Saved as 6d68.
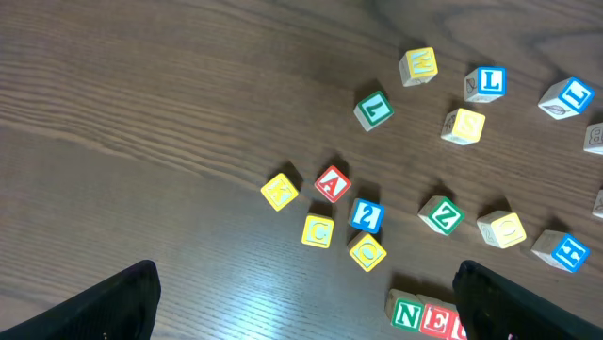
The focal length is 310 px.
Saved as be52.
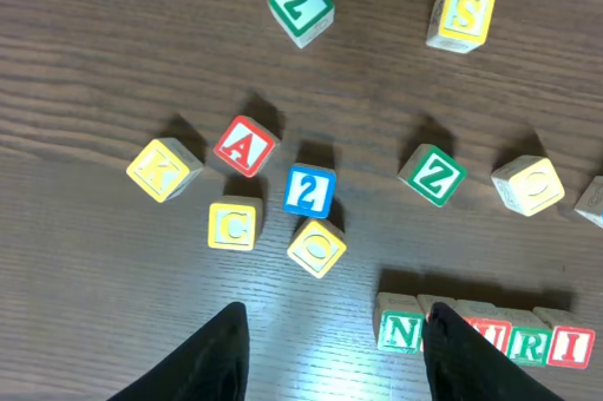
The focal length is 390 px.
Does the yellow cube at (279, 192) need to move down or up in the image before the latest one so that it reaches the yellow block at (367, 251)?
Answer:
down
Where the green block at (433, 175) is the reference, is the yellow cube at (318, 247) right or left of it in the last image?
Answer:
left
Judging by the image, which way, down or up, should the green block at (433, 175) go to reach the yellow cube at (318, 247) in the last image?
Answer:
down
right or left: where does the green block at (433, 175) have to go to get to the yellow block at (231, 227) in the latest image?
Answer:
left
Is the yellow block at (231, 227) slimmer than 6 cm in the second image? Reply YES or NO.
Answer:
YES
